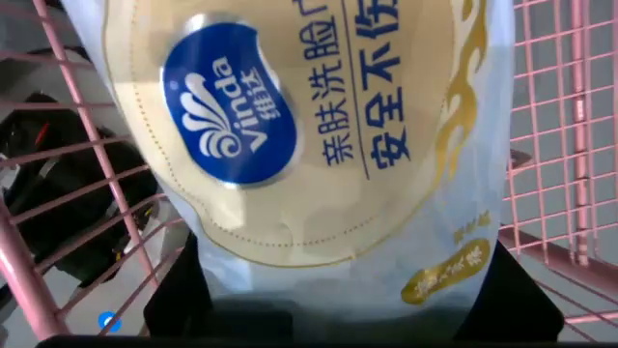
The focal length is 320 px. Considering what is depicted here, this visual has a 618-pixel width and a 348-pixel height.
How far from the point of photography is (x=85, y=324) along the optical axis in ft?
2.30

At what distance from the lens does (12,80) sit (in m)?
0.60

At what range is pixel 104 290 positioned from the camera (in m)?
0.68

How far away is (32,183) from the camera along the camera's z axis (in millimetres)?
655

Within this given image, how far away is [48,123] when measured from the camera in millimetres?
630

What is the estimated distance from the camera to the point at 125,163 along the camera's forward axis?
0.64m

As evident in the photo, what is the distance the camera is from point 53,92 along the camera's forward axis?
61.5cm
